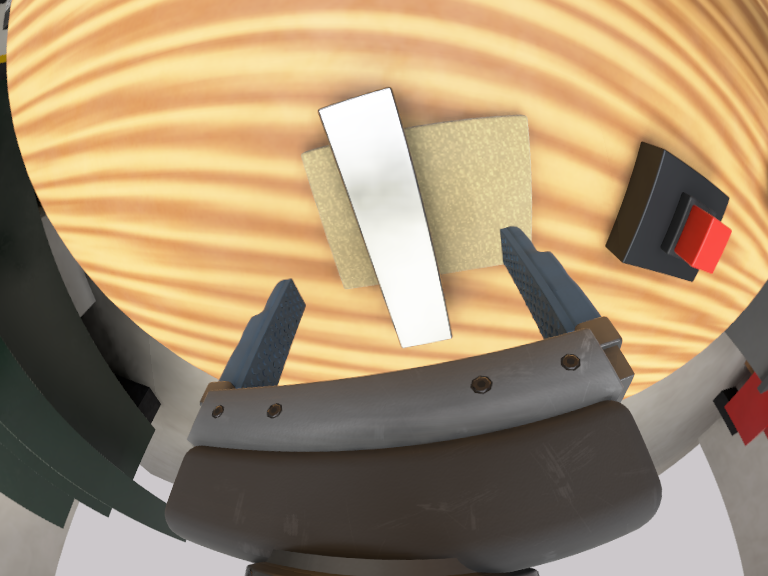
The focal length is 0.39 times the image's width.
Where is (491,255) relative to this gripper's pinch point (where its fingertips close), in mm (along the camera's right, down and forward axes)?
(74, -15, 61)

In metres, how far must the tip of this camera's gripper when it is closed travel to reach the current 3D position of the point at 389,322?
0.12

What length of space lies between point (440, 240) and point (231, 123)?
0.17 meters

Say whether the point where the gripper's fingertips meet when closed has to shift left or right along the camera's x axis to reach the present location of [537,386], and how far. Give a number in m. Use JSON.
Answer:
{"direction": "right", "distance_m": 0.026}

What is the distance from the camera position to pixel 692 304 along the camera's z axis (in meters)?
0.25

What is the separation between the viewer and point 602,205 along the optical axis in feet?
0.64

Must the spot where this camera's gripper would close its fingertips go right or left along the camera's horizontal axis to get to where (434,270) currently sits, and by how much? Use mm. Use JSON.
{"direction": "right", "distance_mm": 28}

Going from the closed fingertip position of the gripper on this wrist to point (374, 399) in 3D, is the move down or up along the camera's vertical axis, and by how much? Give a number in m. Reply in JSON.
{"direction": "down", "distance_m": 0.035}

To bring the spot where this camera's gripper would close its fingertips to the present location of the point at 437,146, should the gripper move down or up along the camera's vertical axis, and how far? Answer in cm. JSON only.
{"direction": "up", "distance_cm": 7.9}

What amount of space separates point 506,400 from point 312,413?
1.71 inches

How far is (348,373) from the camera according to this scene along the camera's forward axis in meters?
0.31

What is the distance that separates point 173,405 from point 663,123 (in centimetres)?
278.3

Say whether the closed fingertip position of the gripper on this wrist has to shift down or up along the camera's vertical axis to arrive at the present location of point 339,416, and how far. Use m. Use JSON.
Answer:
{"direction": "down", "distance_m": 0.038}

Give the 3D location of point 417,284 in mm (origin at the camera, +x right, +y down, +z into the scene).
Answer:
(23, -2, 210)

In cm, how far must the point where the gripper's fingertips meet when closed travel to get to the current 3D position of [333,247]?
7.8

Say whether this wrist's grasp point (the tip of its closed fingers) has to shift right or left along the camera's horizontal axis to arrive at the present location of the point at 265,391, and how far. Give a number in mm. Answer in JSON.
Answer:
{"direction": "left", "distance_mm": 38}

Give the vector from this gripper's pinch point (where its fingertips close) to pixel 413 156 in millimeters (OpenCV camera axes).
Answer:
(13, -73, 23)

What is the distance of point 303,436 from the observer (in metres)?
0.06

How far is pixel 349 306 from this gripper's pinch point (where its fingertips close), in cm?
11.5

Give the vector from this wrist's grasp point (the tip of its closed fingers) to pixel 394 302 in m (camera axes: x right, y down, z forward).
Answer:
(0.002, 0.020, 0.066)
